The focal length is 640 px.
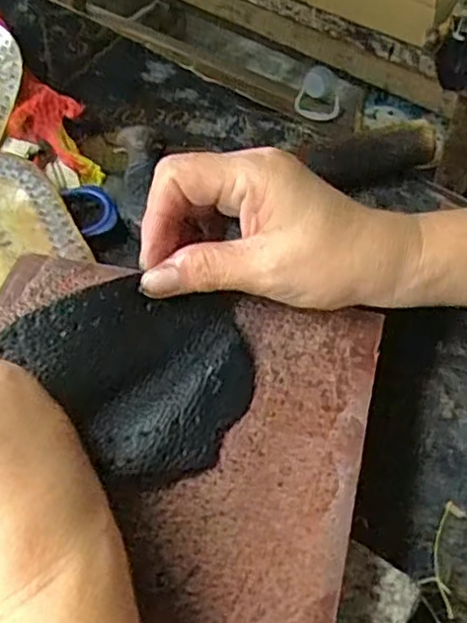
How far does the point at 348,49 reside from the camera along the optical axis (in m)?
0.941

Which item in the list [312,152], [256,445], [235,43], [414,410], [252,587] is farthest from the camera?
[235,43]

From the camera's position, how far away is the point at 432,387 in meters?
0.308

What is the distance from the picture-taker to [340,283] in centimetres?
26.8

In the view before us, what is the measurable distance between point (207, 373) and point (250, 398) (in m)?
0.021

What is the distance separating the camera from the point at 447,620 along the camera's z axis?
262mm

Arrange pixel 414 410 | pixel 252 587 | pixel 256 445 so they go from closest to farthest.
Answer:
pixel 252 587
pixel 256 445
pixel 414 410

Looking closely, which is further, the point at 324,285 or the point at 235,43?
the point at 235,43

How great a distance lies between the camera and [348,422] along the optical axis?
0.870 ft

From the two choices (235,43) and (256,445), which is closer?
(256,445)

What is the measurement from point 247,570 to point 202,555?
0.017 metres

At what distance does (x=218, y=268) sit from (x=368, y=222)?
6.6 cm

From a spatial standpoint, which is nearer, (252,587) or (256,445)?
(252,587)

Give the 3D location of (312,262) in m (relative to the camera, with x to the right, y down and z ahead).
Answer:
(0.033, -0.021, 0.263)

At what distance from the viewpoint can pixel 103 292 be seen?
0.893 ft

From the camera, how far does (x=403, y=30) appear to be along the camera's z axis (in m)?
0.850

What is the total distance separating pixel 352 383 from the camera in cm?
27.3

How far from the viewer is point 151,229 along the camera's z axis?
0.885 feet

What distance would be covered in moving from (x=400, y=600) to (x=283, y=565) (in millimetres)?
49

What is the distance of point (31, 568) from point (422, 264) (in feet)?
0.597

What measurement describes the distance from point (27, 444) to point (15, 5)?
42.4 centimetres

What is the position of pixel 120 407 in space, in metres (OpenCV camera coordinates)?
(-0.044, 0.037, 0.269)

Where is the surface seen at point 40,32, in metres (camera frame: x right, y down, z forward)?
(-0.146, -0.214, 0.485)
